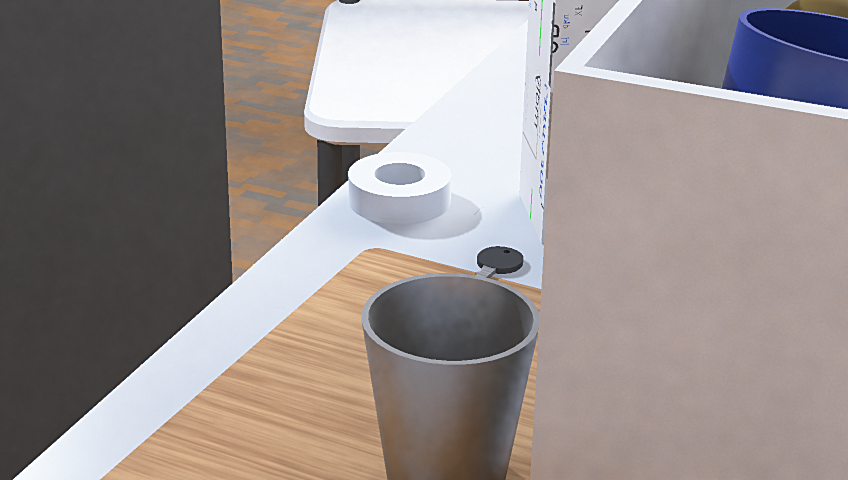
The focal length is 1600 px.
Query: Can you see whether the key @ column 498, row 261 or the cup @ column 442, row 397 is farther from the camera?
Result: The key.
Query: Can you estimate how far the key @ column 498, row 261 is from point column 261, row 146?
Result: 192 centimetres.
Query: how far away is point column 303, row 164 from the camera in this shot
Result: 275 centimetres.
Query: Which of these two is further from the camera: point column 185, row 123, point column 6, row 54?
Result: Point column 185, row 123.
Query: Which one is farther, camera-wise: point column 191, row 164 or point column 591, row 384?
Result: Point column 191, row 164.
